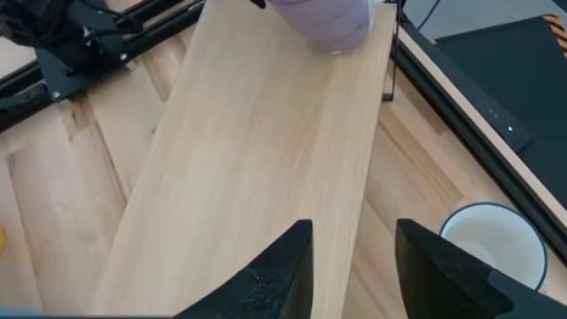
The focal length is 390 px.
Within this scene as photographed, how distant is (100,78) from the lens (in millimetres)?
597

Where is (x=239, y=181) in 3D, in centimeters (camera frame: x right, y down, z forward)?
(-3.5, 1.8, 33.4)

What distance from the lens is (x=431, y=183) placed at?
44.7 cm

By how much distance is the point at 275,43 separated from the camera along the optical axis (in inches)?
15.10

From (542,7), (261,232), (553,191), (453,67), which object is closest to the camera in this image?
(261,232)

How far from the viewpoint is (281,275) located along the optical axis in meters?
0.071

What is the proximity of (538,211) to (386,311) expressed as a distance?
7.57 inches

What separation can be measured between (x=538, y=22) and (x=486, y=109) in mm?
906

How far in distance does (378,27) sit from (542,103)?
1281 mm

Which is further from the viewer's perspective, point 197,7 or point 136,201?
point 197,7

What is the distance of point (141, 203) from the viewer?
0.346 metres

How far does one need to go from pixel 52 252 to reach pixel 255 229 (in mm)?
342

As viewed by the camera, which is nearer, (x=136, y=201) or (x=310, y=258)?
(x=310, y=258)

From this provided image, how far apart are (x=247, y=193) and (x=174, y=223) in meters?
0.064

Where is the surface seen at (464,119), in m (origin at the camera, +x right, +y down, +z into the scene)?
(0.215, -0.047, 0.450)

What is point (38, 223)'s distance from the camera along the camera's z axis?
0.542 meters

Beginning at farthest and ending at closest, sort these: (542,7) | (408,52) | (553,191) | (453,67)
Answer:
(542,7), (553,191), (453,67), (408,52)

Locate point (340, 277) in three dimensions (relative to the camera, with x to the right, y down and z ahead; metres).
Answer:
(0.043, 0.087, 0.288)

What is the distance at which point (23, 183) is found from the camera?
571 millimetres

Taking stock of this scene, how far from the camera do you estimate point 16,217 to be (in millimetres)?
552

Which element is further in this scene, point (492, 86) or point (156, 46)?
point (492, 86)

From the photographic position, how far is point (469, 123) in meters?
0.446

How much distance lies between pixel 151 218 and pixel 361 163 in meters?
0.180
